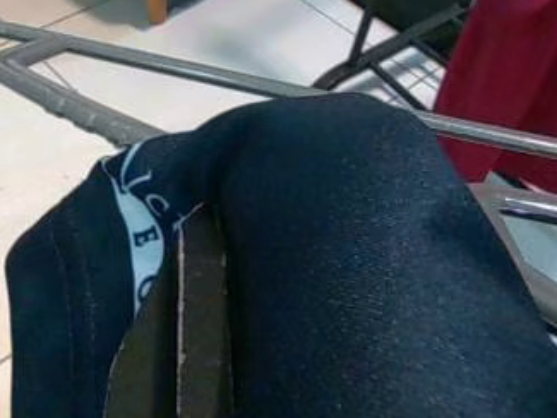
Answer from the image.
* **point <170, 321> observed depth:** 0.081 metres.
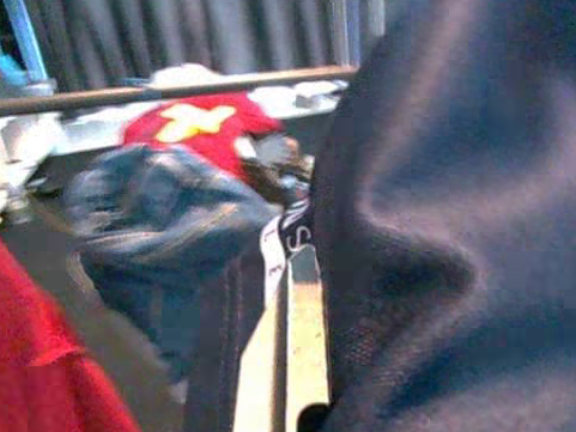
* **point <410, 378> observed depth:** 0.067 metres.
